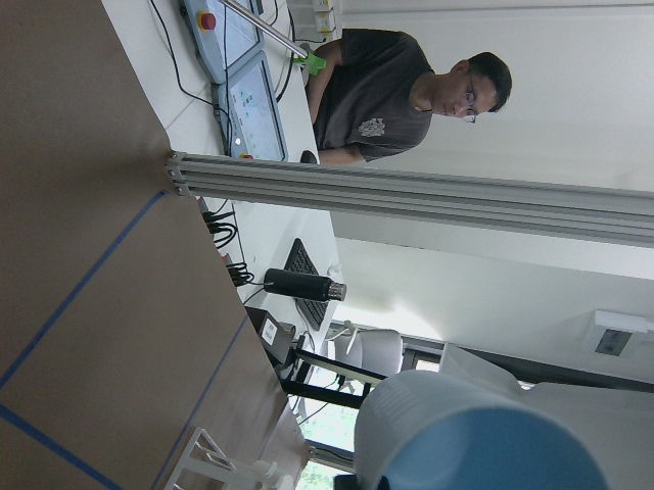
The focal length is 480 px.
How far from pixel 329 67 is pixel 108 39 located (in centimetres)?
119.8

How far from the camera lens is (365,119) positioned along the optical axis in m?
1.776

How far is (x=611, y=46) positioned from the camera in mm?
2168

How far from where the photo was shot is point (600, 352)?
2.606 meters

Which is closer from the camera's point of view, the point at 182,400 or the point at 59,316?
the point at 59,316

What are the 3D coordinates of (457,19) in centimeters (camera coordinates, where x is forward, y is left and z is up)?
(229.3, -62.6, 110.3)

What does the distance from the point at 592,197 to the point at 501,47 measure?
210.0 centimetres

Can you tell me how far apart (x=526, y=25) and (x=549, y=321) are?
1.555 m

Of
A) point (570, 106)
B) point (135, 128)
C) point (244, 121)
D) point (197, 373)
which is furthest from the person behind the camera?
point (570, 106)

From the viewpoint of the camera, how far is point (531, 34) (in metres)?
2.236

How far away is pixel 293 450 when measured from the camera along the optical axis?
1448 mm

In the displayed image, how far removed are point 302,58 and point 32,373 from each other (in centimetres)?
92.7

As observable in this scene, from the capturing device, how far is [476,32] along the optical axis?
7.585 feet

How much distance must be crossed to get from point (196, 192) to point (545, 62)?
2.182 m

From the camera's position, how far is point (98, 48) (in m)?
0.574

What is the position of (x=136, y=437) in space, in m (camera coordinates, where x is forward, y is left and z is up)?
(0.740, 0.298, -0.296)

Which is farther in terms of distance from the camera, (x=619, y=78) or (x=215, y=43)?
(x=619, y=78)

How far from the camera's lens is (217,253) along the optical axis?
2.898 feet

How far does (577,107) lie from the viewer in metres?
2.439

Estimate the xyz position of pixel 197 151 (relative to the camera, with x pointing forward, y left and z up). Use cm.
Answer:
(95.7, 26.1, 19.4)

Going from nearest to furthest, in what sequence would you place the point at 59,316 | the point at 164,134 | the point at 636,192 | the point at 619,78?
the point at 636,192, the point at 59,316, the point at 164,134, the point at 619,78

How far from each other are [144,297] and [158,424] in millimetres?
232

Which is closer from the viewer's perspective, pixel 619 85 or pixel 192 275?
pixel 192 275
